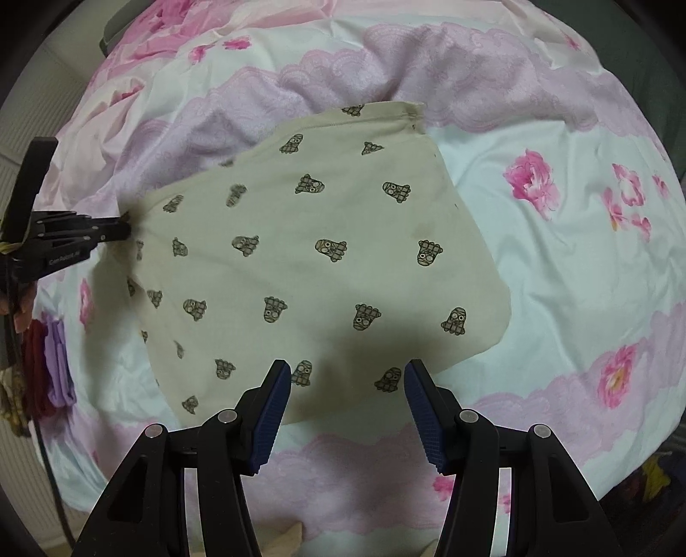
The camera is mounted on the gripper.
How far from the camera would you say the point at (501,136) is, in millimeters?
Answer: 193 millimeters
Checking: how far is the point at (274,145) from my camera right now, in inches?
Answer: 8.1 inches
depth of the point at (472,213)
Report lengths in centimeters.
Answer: 20.0 centimeters
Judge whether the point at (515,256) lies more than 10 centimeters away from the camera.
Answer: yes
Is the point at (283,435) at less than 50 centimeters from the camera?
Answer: yes
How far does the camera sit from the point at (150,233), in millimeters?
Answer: 206 millimeters
